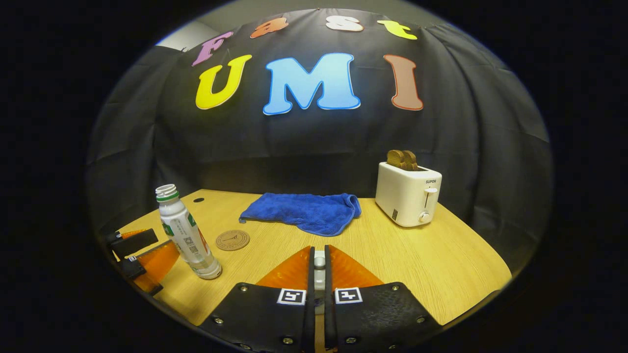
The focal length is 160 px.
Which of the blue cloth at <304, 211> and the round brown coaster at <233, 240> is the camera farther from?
The blue cloth.
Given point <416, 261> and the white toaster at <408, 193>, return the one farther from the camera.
The white toaster at <408, 193>.
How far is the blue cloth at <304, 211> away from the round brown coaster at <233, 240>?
22.5 cm.
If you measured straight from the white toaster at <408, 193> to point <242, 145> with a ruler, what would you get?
64.6 cm.
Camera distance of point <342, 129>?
55.8 cm.
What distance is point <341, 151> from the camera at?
58.4 cm.
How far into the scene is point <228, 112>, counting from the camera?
57.5 cm.
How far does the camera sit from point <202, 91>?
53.0 cm.
